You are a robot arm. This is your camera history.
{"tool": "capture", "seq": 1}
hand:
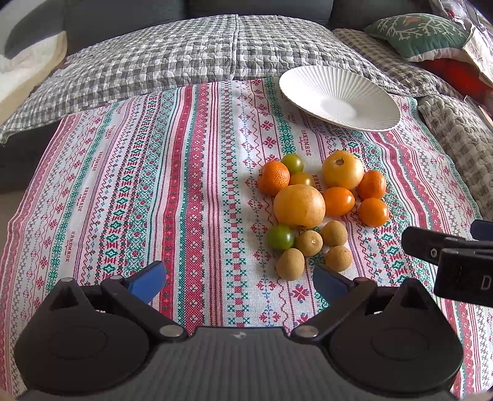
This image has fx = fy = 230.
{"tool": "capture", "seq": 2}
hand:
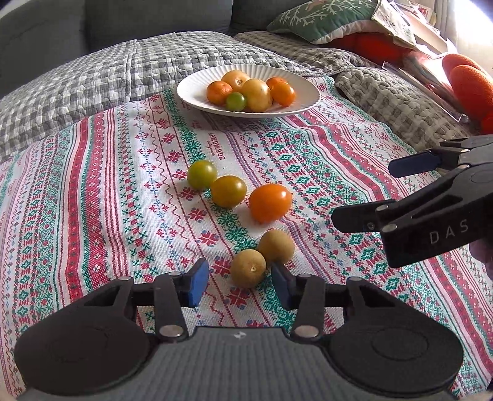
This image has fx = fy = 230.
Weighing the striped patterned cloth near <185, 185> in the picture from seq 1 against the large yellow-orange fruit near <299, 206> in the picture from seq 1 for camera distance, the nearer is the large yellow-orange fruit.
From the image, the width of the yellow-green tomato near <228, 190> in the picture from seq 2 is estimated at three centimetres.
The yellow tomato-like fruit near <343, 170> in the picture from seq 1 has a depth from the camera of twenty-three centimetres.
